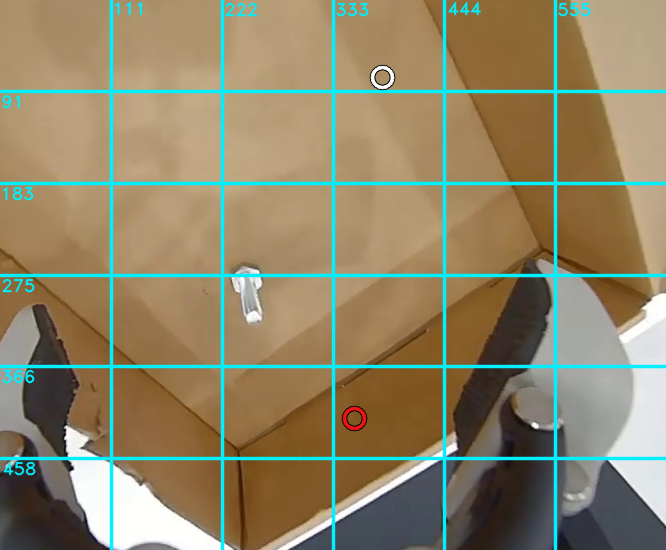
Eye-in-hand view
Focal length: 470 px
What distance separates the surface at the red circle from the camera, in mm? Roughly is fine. 238 millimetres
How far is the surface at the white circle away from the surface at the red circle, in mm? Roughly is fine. 161 millimetres
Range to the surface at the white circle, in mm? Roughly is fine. 198 millimetres
